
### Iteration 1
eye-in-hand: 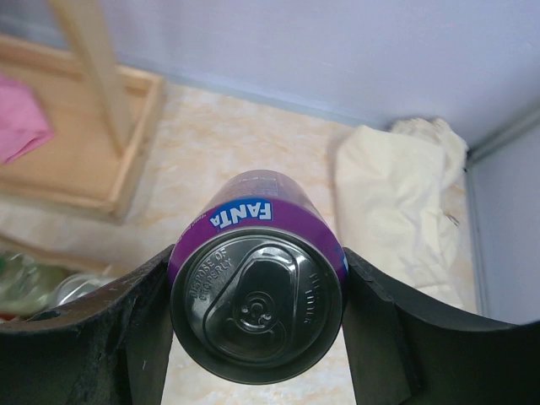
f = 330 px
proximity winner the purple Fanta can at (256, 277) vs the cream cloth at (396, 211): The purple Fanta can
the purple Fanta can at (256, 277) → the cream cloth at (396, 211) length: 17.9 in

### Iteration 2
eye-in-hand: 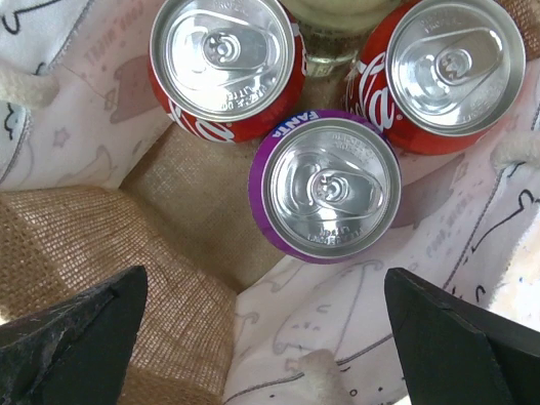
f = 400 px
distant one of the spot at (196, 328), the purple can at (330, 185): The spot at (196, 328)

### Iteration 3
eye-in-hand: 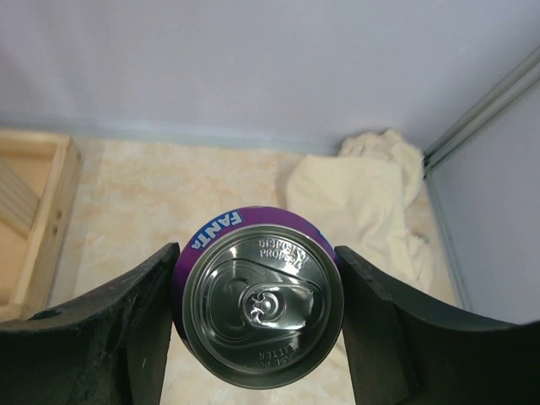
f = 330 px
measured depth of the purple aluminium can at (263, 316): 4.2 in

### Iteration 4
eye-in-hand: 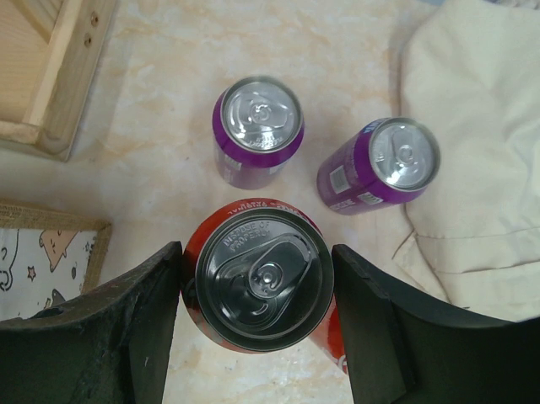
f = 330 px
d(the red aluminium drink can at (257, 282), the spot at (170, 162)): 8.9 in
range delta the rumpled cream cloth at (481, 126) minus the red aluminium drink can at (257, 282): 7.7 in
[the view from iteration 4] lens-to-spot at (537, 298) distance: 12.2 in
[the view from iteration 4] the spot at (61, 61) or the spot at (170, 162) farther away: The spot at (170, 162)
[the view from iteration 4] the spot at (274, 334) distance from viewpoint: 4.8 in
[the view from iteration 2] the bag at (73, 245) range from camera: 6.5 in
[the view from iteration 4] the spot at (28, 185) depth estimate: 11.6 in
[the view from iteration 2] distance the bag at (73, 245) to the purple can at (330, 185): 4.2 in
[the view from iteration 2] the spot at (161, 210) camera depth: 10.6 in
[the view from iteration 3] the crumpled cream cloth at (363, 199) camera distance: 18.9 in
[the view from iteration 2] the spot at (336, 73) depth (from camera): 9.4 in
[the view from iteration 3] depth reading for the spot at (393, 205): 19.3 in
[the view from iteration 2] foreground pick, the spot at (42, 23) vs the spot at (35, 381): The spot at (35, 381)
